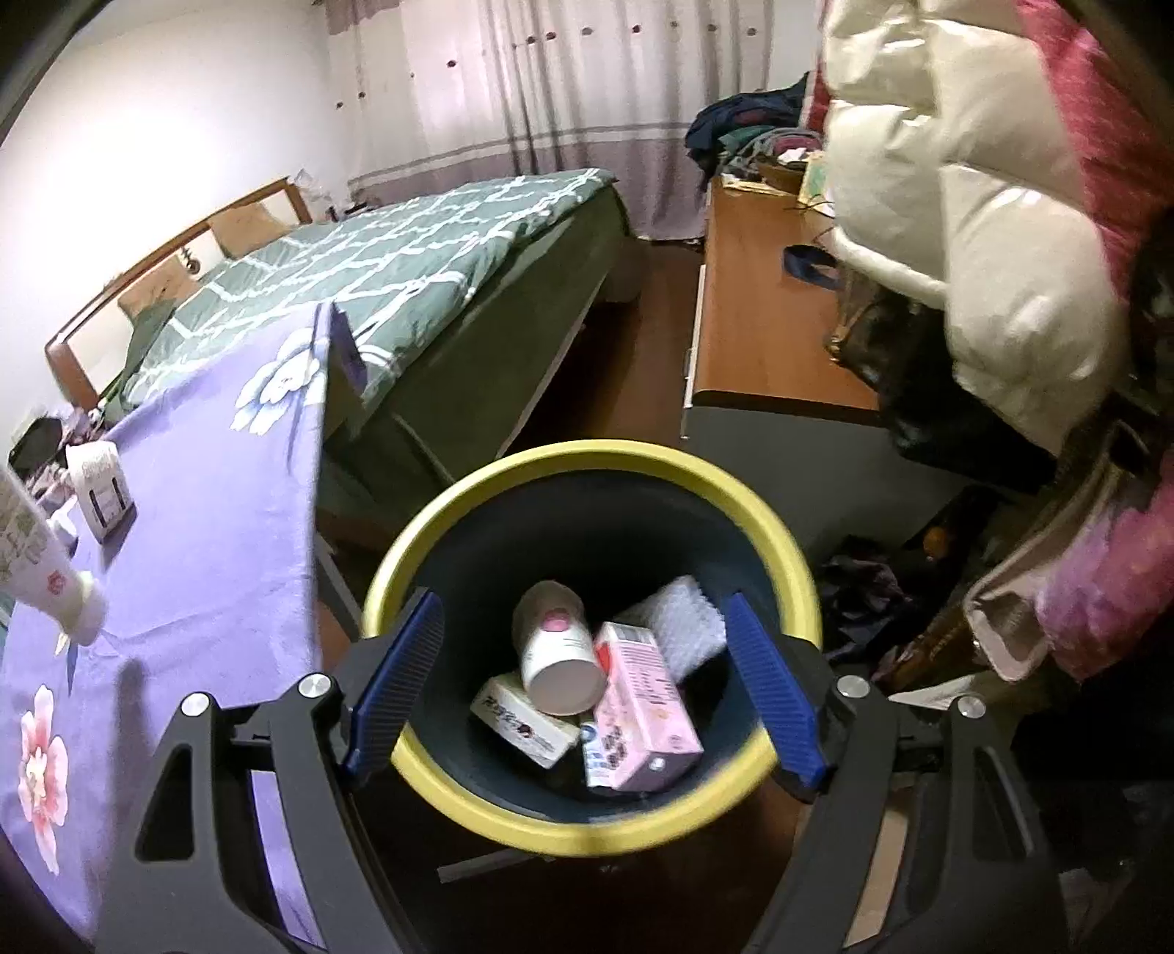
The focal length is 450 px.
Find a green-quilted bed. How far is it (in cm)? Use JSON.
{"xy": [382, 249], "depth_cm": 128.2}
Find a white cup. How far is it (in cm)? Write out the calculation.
Location: (557, 652)
Opposite edges: (518, 661), (592, 637)
Apparent size = sqrt((592 - 518)**2 + (661 - 637)**2) = 78 px
Real size ~ 5.4 cm
Distance = focal length * real size / apparent size = 450 * 5.4 / 78 = 31.2 cm
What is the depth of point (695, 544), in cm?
28.5
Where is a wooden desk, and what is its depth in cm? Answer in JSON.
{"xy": [763, 315], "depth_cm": 63.5}
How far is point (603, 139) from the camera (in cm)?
212.0
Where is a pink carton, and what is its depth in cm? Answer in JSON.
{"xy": [646, 712], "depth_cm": 24.8}
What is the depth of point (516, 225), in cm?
109.5
